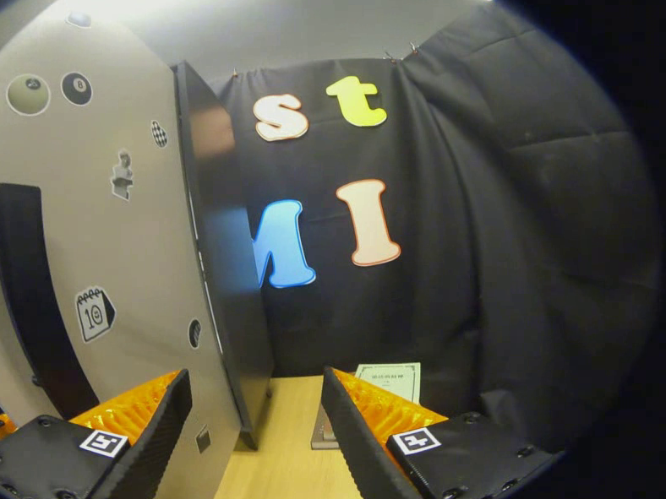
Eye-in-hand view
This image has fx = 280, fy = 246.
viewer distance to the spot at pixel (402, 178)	34.2 inches
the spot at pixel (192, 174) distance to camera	13.6 inches
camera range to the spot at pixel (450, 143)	31.1 inches
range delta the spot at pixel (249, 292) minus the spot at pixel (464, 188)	-8.7 inches
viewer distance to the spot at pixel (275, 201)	32.5 inches
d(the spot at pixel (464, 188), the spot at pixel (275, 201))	24.3 inches
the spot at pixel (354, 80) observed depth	34.5 inches
